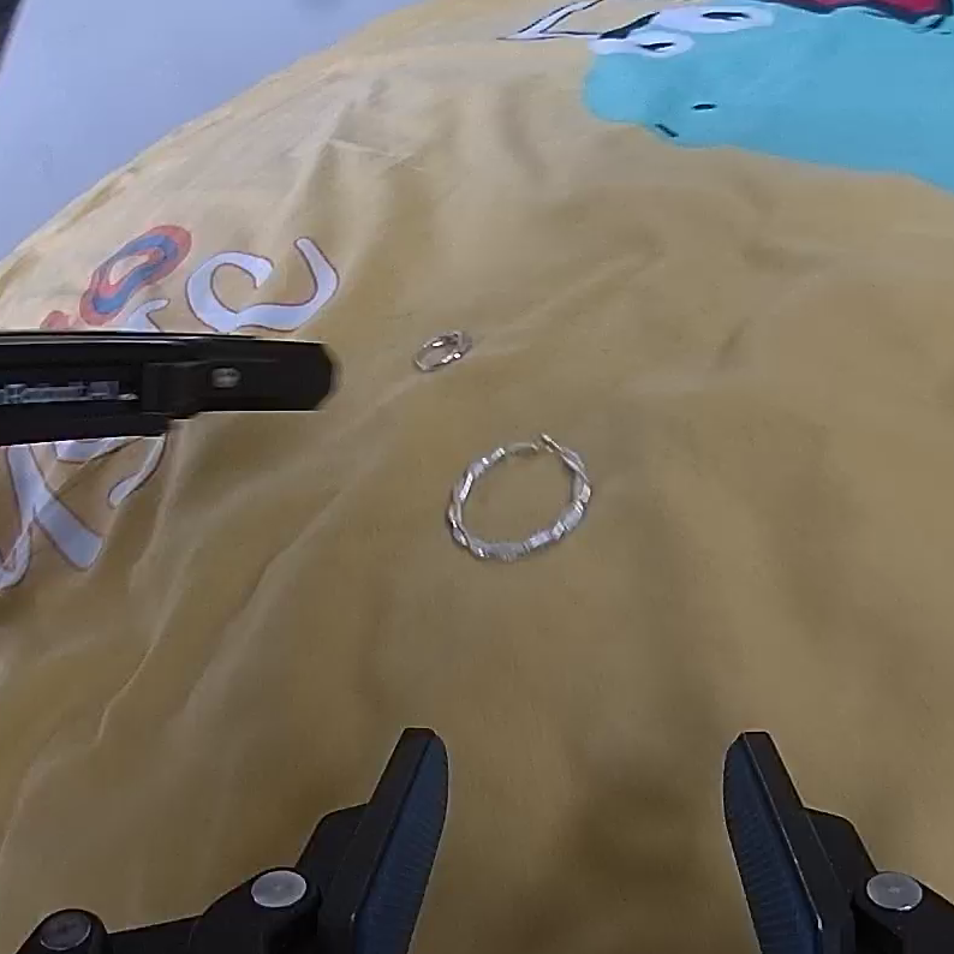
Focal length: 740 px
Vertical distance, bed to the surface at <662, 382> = 0.000m.
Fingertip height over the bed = 0.017m.
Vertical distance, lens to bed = 0.142m.
